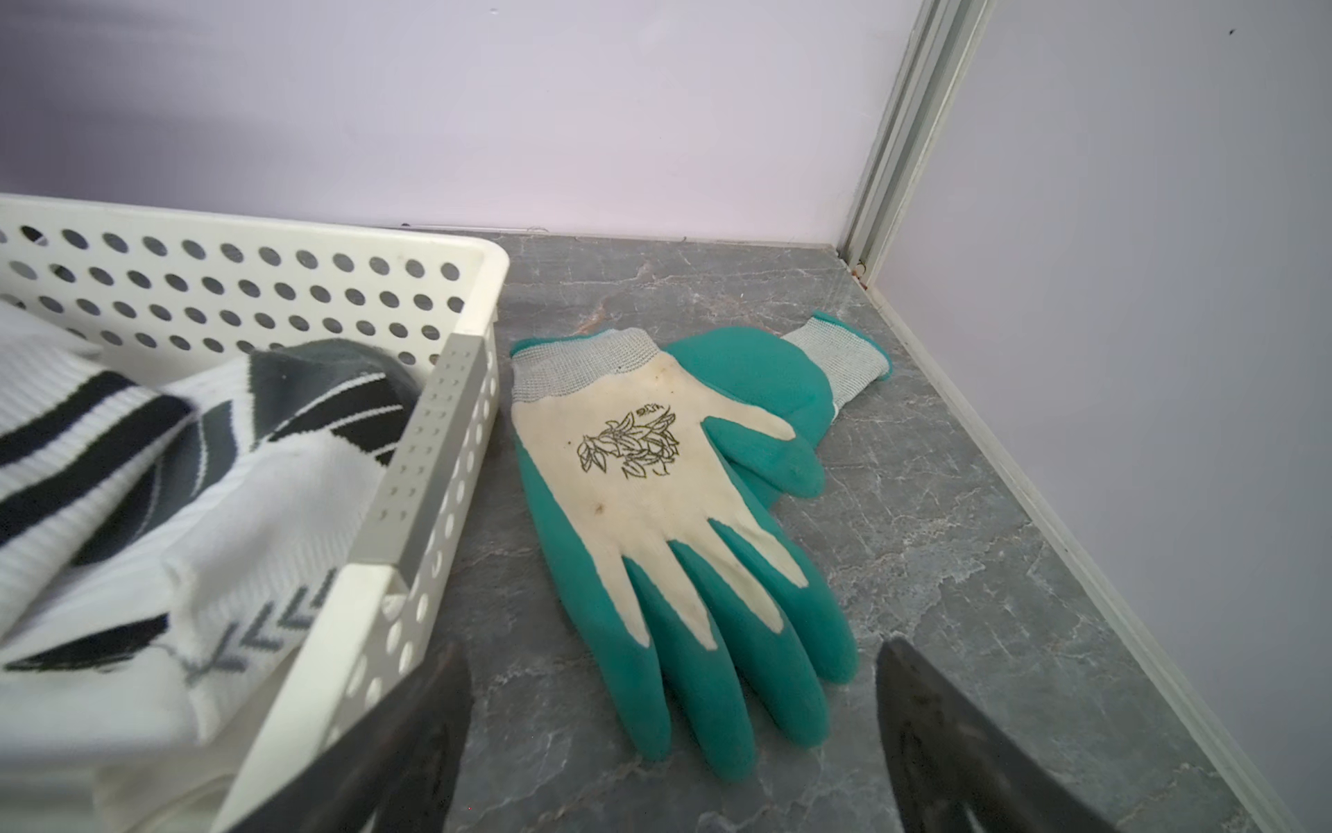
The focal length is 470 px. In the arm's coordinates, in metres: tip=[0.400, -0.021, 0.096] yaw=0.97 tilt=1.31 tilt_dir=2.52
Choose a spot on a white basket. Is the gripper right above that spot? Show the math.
White basket: at (177, 287)
Where the gripper would land: (649, 774)
Error right in the image ≈ -0.218 m
Error up in the image ≈ 0.145 m
Image right, in the arm's axes = (cos(yaw), sin(yaw)) = (cos(0.97), sin(0.97)) = (0.565, 0.825)
Image up, in the arm's axes = (-sin(yaw), cos(yaw)) = (-0.825, 0.565)
Move = error right · image right + error up · image up = -0.218 · (0.565, 0.825) + 0.145 · (-0.825, 0.565) = (-0.243, -0.098) m
Goal = tip + move = (0.400, -0.021) + (-0.243, -0.098) = (0.157, -0.119) m
Length of the move = √((-0.243)² + (-0.098)²) = 0.262 m
Lined up (within 0.02 m)? 0.262 ≥ 0.02, so no
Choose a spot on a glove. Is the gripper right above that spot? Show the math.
Glove: at (691, 594)
Where the gripper would land: (649, 774)
Error right in the image ≈ 0.012 m
Error up in the image ≈ 0.043 m
Image right, in the arm's axes = (cos(yaw), sin(yaw)) = (cos(0.97), sin(0.97)) = (0.565, 0.825)
Image up, in the arm's axes = (-sin(yaw), cos(yaw)) = (-0.825, 0.565)
Move = error right · image right + error up · image up = 0.012 · (0.565, 0.825) + 0.043 · (-0.825, 0.565) = (-0.029, 0.034) m
Goal = tip + move = (0.400, -0.021) + (-0.029, 0.034) = (0.371, 0.013) m
Length of the move = √((-0.029)² + 0.034²) = 0.045 m
Lined up (within 0.02 m)? 0.045 ≥ 0.02, so no
